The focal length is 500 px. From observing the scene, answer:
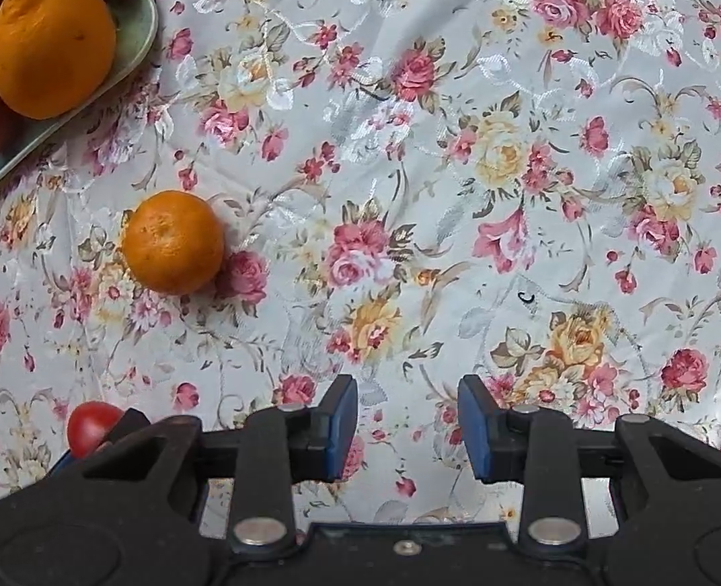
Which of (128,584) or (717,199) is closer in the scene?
(128,584)

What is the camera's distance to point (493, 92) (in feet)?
0.656

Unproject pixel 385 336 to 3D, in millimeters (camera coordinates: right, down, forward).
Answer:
(10, 18, 208)

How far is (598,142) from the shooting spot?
0.643ft

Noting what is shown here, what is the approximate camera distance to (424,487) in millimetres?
209

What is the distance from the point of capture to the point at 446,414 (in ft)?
0.680

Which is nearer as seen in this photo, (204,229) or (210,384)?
(204,229)

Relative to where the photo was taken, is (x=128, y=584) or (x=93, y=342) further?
(x=93, y=342)

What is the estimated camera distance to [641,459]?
2.77 inches

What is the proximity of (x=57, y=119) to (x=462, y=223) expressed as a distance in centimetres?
20.8

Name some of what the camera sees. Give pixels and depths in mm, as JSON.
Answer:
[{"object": "green tray", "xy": [145, 24], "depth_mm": 209}, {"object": "loose mandarin", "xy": [173, 241], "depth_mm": 183}]

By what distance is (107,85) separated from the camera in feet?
0.679

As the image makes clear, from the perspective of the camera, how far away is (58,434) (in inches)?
8.90

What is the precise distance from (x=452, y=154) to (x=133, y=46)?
0.545 ft

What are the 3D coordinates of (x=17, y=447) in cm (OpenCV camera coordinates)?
(-19.9, 9.0, 23.0)

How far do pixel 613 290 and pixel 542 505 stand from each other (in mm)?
164

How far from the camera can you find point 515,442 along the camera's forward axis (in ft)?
0.307

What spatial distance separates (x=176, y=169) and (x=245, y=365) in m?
0.094
